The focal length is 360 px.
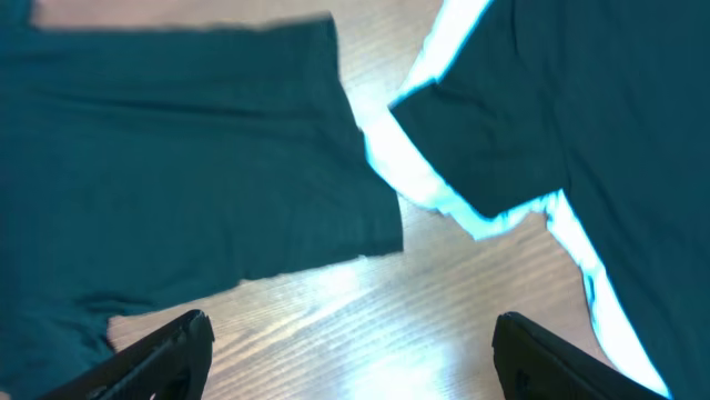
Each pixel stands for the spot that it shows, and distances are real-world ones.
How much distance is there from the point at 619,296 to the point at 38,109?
668 mm

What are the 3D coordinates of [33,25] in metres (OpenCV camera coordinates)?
(-0.379, -0.207, 0.426)

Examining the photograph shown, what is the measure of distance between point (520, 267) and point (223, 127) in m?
0.35

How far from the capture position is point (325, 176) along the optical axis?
39.0 centimetres

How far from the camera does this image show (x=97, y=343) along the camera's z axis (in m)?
0.40

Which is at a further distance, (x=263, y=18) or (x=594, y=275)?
(x=263, y=18)

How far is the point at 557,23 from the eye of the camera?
36.6cm

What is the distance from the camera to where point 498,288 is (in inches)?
14.59

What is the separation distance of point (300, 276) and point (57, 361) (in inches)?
11.57

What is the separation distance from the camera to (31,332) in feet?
1.33

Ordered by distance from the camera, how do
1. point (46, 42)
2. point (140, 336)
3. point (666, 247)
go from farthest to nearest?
point (46, 42) → point (140, 336) → point (666, 247)

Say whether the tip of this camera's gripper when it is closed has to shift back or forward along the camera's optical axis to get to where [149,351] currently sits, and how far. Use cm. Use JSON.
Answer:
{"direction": "back", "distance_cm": 2.6}

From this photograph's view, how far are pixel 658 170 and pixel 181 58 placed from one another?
51.6 cm

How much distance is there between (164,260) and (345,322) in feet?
0.69

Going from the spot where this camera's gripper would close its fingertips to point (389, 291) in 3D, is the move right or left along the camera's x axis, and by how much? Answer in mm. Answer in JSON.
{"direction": "right", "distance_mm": 40}

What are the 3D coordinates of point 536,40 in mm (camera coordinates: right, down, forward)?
(190, -163, 368)

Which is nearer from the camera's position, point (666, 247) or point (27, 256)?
point (666, 247)

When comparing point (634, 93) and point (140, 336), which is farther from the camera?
point (140, 336)

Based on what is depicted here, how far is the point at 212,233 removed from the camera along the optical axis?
39.6 centimetres

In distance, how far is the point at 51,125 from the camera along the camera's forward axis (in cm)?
41.7

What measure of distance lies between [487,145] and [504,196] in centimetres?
5.5

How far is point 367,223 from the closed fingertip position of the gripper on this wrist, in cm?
28.9

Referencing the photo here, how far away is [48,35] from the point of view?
16.69 inches

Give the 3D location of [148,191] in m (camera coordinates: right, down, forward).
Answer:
(-0.230, -0.008, 0.404)

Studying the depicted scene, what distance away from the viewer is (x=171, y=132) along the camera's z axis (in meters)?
0.41

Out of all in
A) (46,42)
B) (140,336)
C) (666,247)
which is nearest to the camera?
(666,247)

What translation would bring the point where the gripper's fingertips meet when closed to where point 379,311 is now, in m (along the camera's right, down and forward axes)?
(0.030, 0.084, 0.284)
